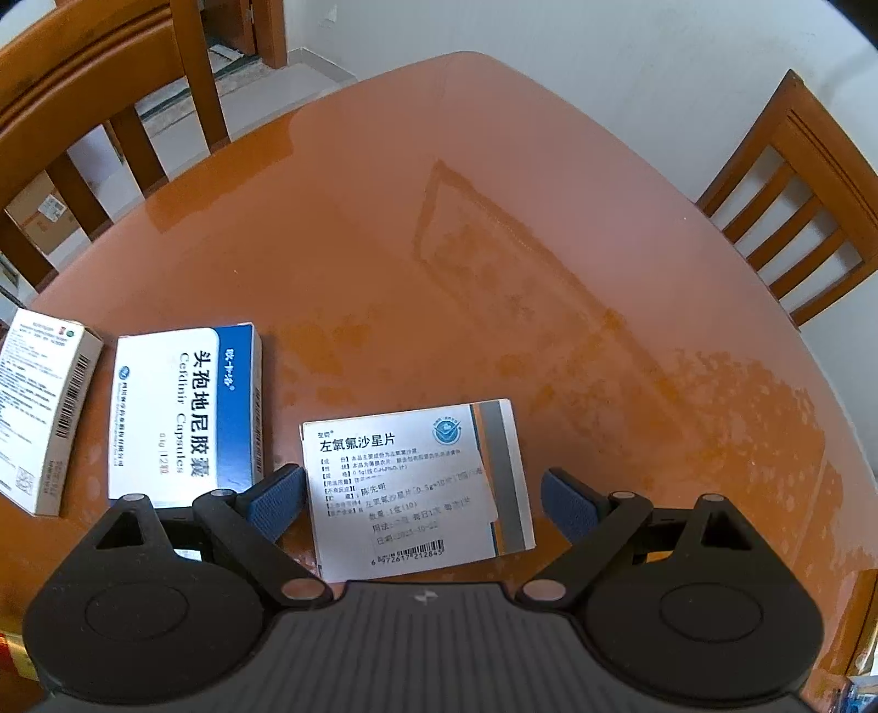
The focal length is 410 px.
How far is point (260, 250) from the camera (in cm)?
19.4
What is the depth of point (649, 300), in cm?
22.1
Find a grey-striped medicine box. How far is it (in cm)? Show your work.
Position in the image: (416, 482)
Endpoints: (407, 411), (428, 570)
Apparent size = sqrt((428 - 407)**2 + (570 - 411)**2) = 160 px
Actual size ~ 6.1 cm
Distance from the camera = focal length * actual size / apparent size = 410 * 6.1 / 160 = 15.6 cm
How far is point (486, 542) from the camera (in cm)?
14.5
